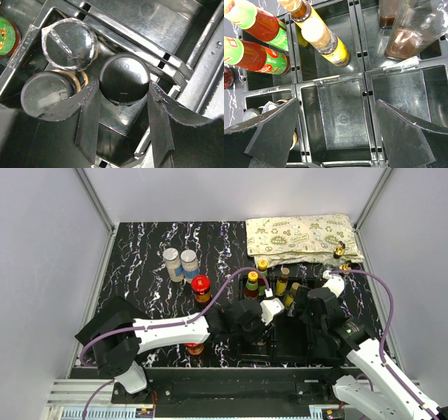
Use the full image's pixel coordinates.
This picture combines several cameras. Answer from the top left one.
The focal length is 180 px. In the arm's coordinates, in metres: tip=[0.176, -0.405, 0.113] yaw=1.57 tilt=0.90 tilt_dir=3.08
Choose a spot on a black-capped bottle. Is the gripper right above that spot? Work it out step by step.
Black-capped bottle: pixel (124, 75)
Going straight down, the gripper lands at: (125, 84)
Error right in the image ~ -0.003 m
Error up in the image ~ 0.008 m
Image right, in the arm's axes = (cos(yaw), sin(yaw)) = (cos(1.57), sin(1.57)) = (0.001, 1.000)
Image up, in the arm's axes = (-sin(yaw), cos(yaw)) = (-1.000, 0.001)
Move = error right * image right + error up * image up = -0.003 * (0.001, 1.000) + 0.008 * (-1.000, 0.001) = (-0.008, -0.003) m
Target = tip + move = (0.176, -0.405) + (-0.008, -0.003) = (0.168, -0.408) m
Length of the move = sqrt((-0.008)**2 + (-0.003)**2) = 0.009 m
Lined up (within 0.02 m)? 0.009 < 0.02, so yes
